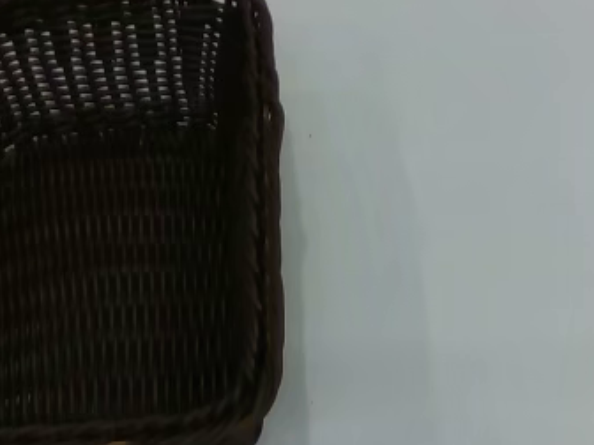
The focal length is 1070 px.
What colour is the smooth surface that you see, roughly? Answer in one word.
White
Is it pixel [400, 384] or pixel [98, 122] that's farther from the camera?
pixel [98, 122]
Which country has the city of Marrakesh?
Marrakesh is in Morocco.
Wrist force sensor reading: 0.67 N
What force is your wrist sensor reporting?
It reads 0.67 N.
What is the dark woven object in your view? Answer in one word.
Basket
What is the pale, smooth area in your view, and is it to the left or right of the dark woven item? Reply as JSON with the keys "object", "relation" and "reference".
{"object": "pale surface", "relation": "right of", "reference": "dark woven item"}
